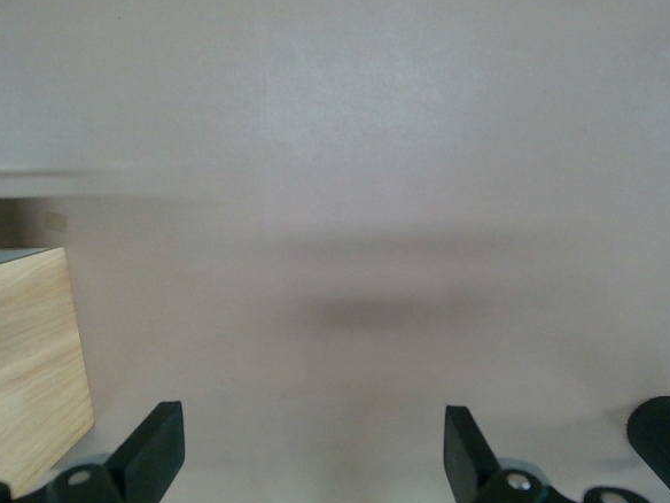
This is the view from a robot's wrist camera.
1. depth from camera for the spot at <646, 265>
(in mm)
534 millimeters.
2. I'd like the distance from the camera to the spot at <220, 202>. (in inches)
21.8 inches.
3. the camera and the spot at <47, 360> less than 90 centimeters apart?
Yep.
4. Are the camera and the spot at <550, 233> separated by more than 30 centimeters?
Yep.
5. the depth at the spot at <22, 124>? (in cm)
55.2 centimeters.
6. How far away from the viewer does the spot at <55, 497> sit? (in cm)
10.5 centimeters.
